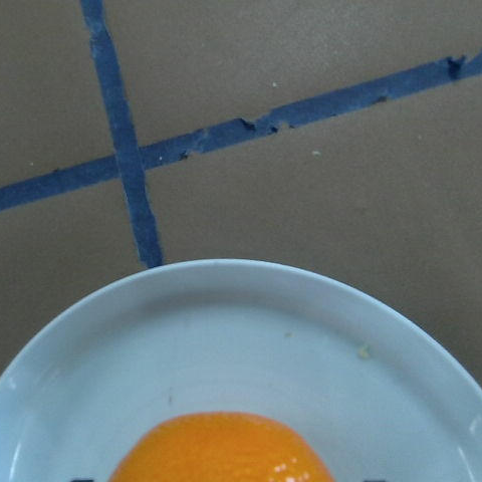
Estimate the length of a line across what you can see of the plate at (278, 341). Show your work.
True span ≈ 14.9 cm
Opposite edges: (5, 371), (464, 371)
Apparent span = 464 - 5 = 459 px
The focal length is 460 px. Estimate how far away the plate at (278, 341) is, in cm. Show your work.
Depth = focal length * true span / apparent span = 460 * 14.9 / 459 = 14.9 cm
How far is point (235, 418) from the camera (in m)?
0.145
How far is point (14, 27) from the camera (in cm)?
20.4
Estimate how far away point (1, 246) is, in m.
0.191
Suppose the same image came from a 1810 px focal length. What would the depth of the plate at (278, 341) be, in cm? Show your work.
Depth = focal length * true span / apparent span = 1810 * 14.9 / 459 = 58.8 cm
